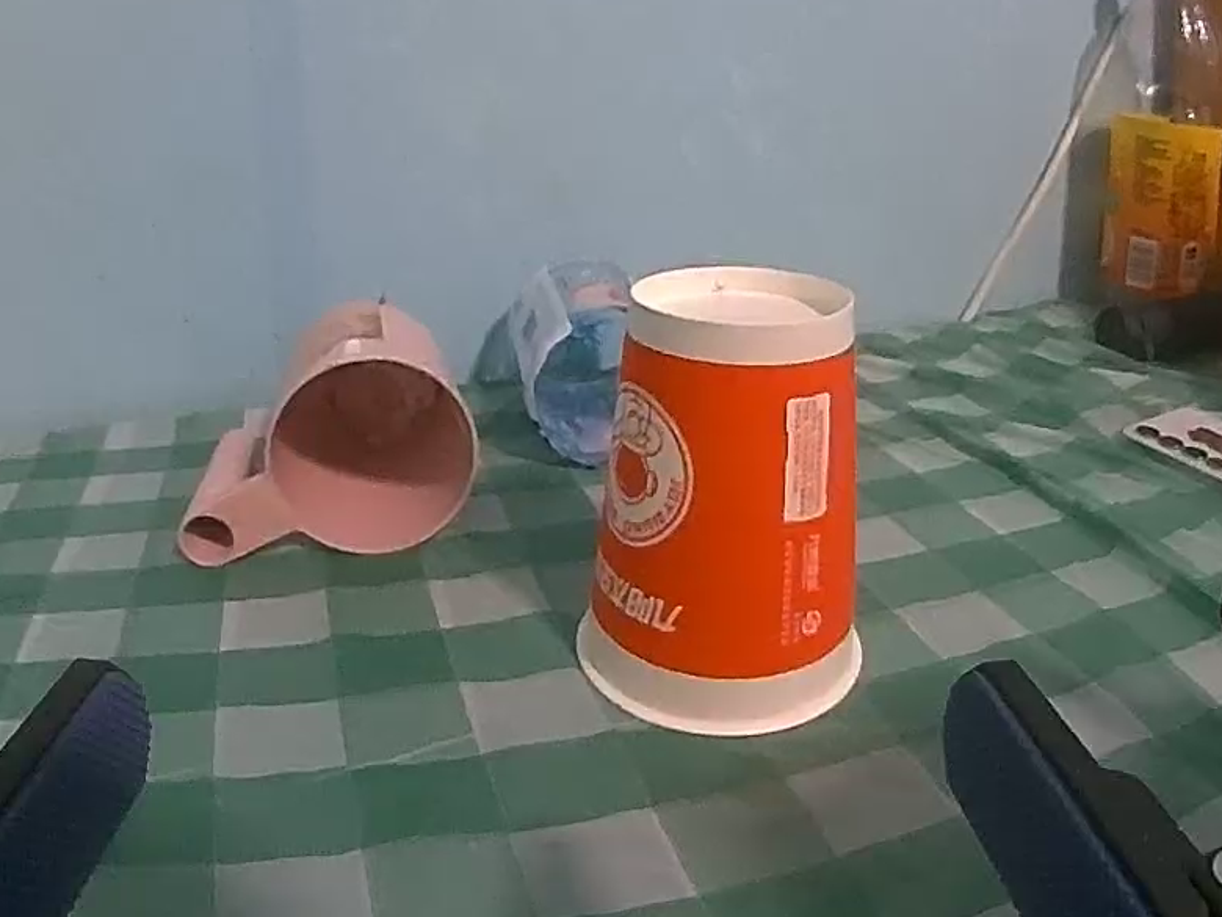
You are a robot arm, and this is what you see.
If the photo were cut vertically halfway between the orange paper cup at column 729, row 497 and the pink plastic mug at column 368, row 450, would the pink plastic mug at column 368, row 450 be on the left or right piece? left
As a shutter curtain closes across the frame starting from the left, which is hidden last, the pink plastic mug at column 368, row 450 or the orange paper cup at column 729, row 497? the orange paper cup
